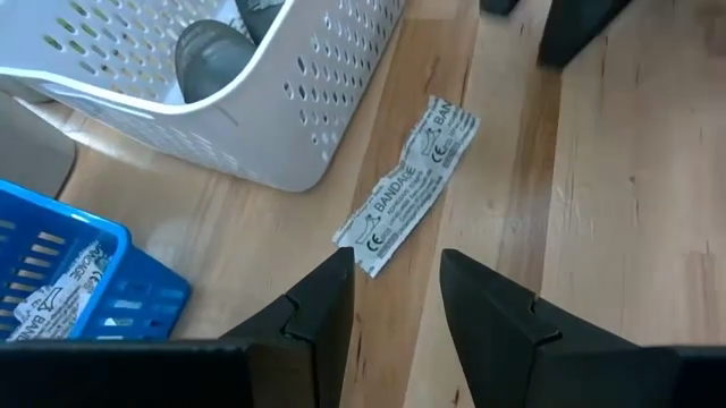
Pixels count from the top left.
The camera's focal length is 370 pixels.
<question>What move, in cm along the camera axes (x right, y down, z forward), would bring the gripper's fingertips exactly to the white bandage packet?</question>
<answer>1.1, -2.9, 6.2</answer>
